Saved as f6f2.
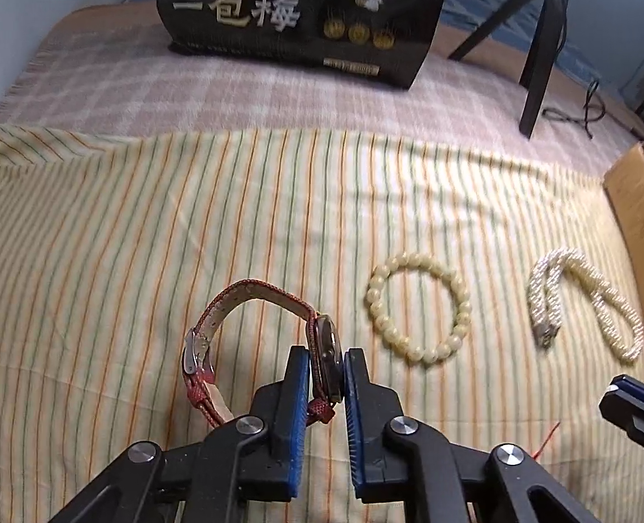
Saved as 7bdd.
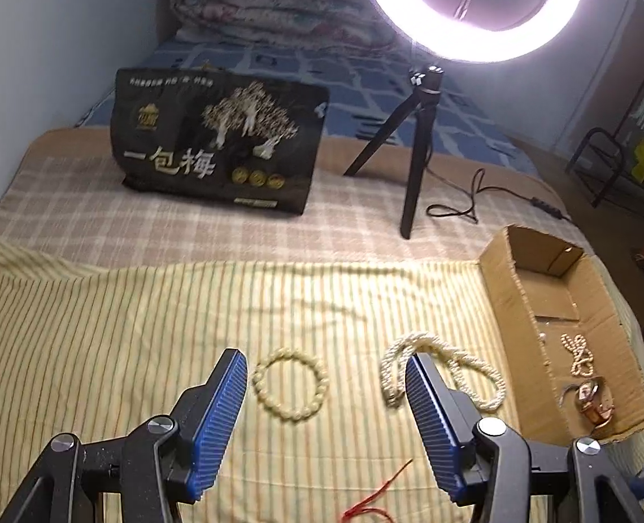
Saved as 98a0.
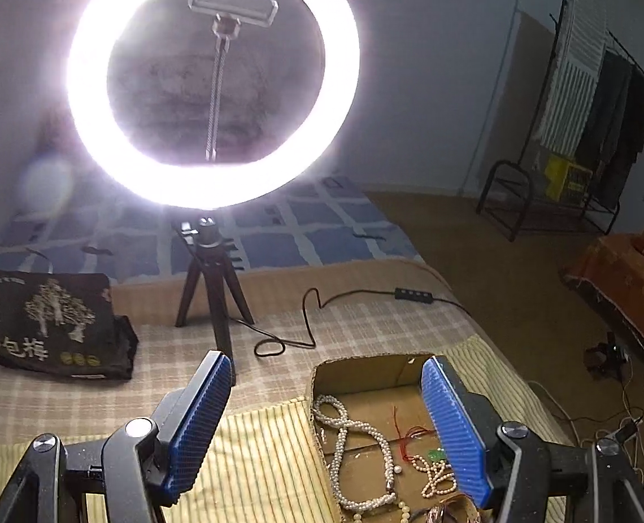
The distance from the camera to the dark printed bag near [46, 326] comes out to 308 millimetres.
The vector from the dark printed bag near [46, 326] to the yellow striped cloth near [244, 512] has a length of 302 millimetres.
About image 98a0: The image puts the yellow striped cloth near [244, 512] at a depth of 274 millimetres.
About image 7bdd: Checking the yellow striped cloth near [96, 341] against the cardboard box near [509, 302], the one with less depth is the yellow striped cloth.
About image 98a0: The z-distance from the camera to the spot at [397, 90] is 1647 millimetres.
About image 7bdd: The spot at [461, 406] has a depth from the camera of 81 millimetres.
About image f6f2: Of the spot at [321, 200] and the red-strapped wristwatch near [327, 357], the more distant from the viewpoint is the spot at [321, 200].
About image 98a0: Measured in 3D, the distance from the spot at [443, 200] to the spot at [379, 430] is 1905 millimetres.
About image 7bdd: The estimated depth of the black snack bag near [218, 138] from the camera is 337 millimetres.
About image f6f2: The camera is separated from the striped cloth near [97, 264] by 160 millimetres.
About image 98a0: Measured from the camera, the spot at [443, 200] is 2053 millimetres away.
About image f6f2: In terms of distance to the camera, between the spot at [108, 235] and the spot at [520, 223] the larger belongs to the spot at [520, 223].
